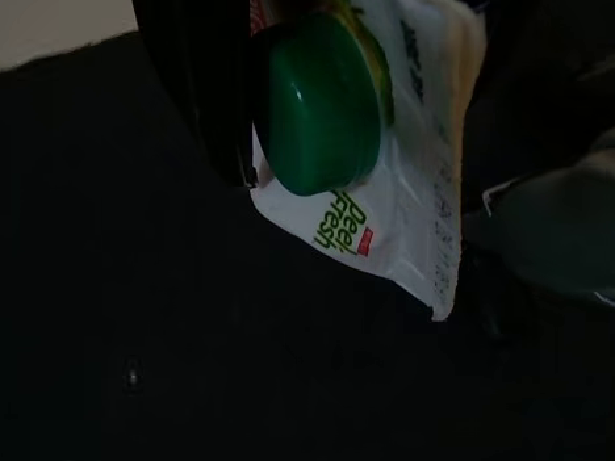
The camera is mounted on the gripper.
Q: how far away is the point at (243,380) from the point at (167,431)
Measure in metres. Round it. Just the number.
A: 0.10
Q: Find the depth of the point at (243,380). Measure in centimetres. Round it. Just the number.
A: 54
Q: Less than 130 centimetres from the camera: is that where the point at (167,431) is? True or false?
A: true
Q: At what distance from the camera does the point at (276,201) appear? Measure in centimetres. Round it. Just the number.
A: 13
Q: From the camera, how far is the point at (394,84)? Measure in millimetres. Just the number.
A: 72
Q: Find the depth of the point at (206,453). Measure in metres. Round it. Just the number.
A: 0.53
